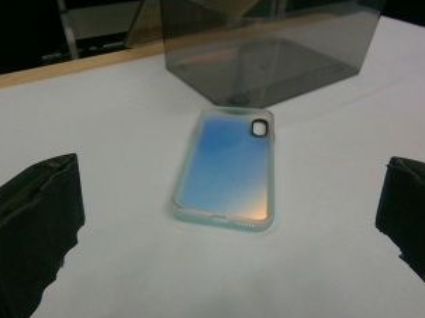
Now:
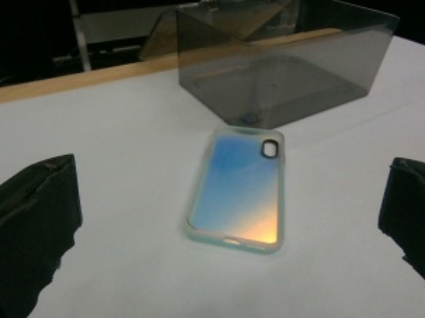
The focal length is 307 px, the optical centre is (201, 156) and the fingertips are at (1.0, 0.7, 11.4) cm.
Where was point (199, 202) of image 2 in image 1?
[186, 182]
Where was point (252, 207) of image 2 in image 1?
[242, 185]
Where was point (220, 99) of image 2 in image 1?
[207, 80]
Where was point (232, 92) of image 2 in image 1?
[219, 72]
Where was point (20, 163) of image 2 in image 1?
[0, 152]
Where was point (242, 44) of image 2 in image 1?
[230, 28]
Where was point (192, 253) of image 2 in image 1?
[179, 234]
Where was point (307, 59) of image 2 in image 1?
[296, 41]
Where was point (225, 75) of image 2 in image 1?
[212, 55]
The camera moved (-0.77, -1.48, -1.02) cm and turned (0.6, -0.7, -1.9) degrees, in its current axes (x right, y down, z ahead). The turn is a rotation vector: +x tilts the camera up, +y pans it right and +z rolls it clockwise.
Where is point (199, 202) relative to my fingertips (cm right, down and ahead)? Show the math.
In image 1: (186, 182)
Lens distortion: small
Without the rotation = (186, 182) rotated by (-0.6, 0.7, 1.9) degrees = (189, 185)
Parallax in y = 185 - 202 = -17 px
Pixels from centre = 185 - 156 = 29 px
Depth = (focal length * move down - pixels from centre * move ahead) / parallax = (307 * (-1.48) - 29 * (-1.02)) / (-17) = (-454.36 - (-29.58)) / (-17) = -424.78 / (-17) = 25.0 cm
Right of the camera = (x - centre x) * depth / focal length = (199 - 201) * 25.0 / 307 = -0.2 cm
Down from the camera = (y - centre y) * depth / focal length = (202 - 156) * 25.0 / 307 = 3.7 cm
Offset = (right, down, depth) - fingertips = (-0.2, 3.7, 25.0) - (1.0, 0.7, 11.4) = (-1.2, 3.0, 13.6) cm
Between the fingers? no
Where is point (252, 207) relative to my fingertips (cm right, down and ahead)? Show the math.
In image 1: (242, 185)
Lens distortion: small
Without the rotation = (242, 185) rotated by (-0.6, 0.7, 1.9) degrees = (245, 190)
Parallax in y = 190 - 207 = -17 px
Pixels from centre = 190 - 156 = 34 px
Depth = (focal length * move down - pixels from centre * move ahead) / parallax = (307 * (-1.48) - 34 * (-1.02)) / (-17) = (-454.36 - (-34.68)) / (-17) = -419.68 / (-17) = 24.7 cm
Right of the camera = (x - centre x) * depth / focal length = (252 - 201) * 24.7 / 307 = 4.1 cm
Down from the camera = (y - centre y) * depth / focal length = (207 - 156) * 24.7 / 307 = 4.1 cm
Offset = (right, down, depth) - fingertips = (4.1, 4.1, 24.7) - (1.0, 0.7, 11.4) = (3.1, 3.4, 13.3) cm
Between the fingers? no
